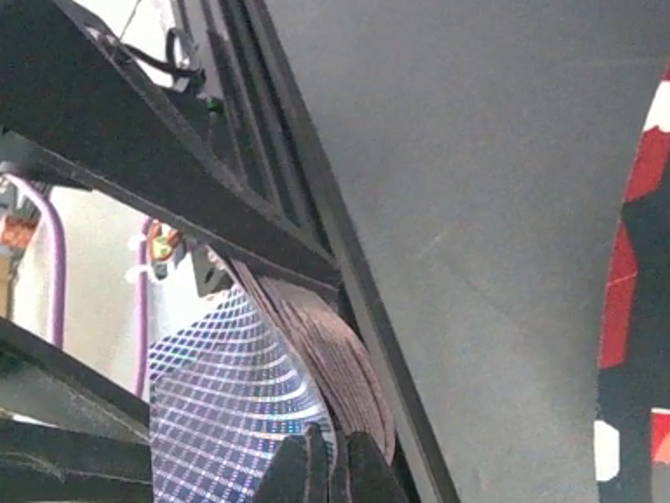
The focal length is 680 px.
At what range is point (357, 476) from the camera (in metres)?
0.076

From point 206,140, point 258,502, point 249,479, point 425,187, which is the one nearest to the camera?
point 258,502

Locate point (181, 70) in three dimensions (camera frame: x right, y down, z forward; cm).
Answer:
(-10.7, -12.6, 46.7)

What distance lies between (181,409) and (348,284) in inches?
6.65

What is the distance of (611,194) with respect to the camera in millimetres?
203

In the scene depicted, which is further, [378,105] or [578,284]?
[378,105]

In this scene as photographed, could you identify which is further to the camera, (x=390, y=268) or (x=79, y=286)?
(x=79, y=286)

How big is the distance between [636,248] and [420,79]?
128 millimetres

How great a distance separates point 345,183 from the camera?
0.318 meters

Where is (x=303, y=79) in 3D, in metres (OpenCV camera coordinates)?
(-0.017, -0.094, 0.370)

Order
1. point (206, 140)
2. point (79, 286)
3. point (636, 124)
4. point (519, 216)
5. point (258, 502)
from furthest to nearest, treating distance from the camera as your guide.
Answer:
1. point (79, 286)
2. point (206, 140)
3. point (519, 216)
4. point (636, 124)
5. point (258, 502)

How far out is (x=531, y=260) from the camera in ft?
0.731

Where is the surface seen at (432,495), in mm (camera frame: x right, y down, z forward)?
(34, 84, 240)

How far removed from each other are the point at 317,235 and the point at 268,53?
6.03 inches

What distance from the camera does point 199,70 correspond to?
455mm

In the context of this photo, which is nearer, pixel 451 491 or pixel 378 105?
pixel 451 491

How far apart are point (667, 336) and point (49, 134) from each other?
0.516 ft

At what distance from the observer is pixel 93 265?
603mm

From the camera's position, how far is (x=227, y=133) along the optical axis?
1.301 ft

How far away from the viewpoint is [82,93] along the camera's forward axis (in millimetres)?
98

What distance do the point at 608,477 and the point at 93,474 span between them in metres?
0.134

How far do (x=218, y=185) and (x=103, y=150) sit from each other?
20 millimetres

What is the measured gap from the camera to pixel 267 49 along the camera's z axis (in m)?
0.426
